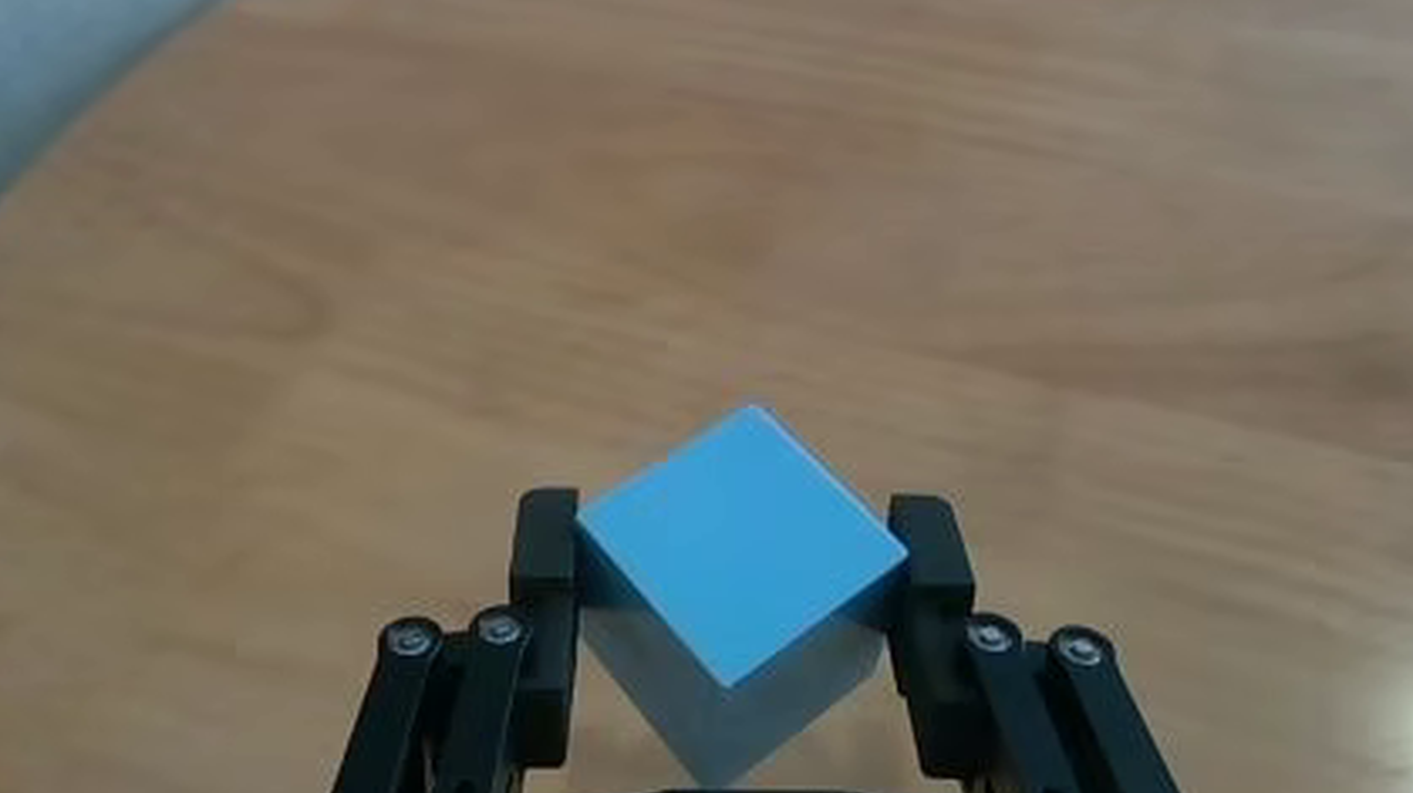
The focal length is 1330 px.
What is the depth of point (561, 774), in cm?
23.5
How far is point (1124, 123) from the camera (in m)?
0.354
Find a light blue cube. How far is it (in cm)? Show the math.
Pixel: (740, 571)
Edge pixels: (648, 470), (830, 705)
Apparent size = √((830 - 648)² + (705 - 470)²) = 297 px
Actual size ≈ 3.9 cm
Depth = focal length × actual size / apparent size = 1330 × 3.9 / 297 = 17.5 cm
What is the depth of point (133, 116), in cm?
38.2
